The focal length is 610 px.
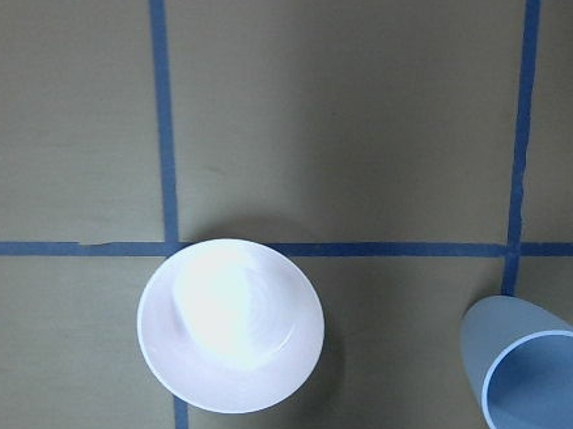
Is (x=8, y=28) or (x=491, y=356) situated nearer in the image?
(x=491, y=356)

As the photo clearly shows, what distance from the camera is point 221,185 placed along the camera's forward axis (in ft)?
1.54

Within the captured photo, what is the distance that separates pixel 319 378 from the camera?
18.93 inches

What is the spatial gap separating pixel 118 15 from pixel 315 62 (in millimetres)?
148

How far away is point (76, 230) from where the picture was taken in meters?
0.48

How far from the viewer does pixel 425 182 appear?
1.529ft

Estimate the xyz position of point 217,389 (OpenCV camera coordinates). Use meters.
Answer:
(-0.050, 0.127, 0.439)

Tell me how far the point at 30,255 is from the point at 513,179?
37.8 centimetres

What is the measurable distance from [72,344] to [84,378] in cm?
2.9

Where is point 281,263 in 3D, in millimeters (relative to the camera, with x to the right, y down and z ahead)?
(-3, 38, 469)

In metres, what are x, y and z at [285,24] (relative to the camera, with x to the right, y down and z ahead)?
(0.000, -0.141, 0.458)

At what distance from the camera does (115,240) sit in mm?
476

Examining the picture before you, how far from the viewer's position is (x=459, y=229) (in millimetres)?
468

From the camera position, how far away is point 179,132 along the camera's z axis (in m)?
0.47

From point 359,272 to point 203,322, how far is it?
127mm

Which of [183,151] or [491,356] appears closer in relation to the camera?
[491,356]

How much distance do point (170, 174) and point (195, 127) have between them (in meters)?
0.04

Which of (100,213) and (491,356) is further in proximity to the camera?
(100,213)

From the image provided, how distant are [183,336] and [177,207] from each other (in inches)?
3.90

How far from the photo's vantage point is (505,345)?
0.36 meters

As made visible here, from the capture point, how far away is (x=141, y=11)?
460mm
